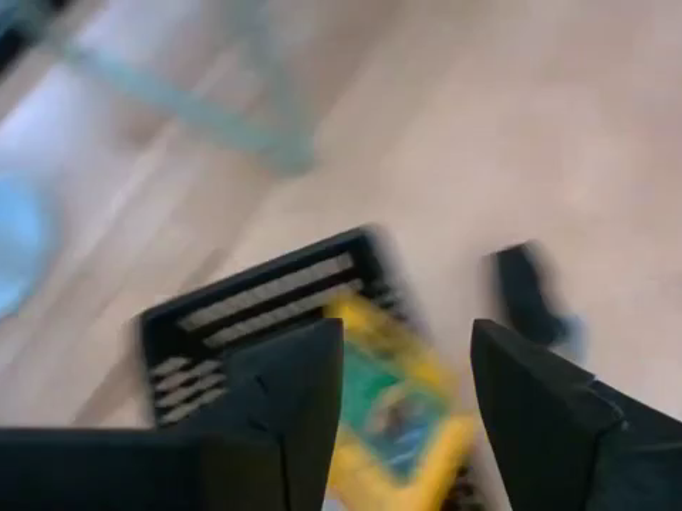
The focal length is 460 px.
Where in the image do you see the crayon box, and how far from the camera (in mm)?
(395, 405), 163 mm

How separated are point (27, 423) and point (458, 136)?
281mm

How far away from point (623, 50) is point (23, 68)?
40.5 cm

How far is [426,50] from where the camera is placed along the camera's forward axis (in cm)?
29.0

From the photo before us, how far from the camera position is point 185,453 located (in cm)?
3.6

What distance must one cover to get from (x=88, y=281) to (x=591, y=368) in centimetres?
27.3

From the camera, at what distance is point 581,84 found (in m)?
0.263

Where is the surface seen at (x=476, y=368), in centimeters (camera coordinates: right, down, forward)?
(3.0, 2.5, 9.9)

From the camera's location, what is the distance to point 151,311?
0.663 feet

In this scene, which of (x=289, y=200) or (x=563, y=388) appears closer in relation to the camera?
(x=563, y=388)

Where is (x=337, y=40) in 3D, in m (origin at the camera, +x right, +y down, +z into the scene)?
(-0.002, -0.142, 0.304)

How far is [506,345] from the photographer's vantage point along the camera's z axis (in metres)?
0.088

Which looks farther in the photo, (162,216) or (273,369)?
(162,216)

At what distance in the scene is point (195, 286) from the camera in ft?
0.849

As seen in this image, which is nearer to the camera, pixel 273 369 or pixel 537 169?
pixel 273 369

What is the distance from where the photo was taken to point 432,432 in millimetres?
156

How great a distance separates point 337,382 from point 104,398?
201 mm

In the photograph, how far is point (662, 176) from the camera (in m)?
0.235
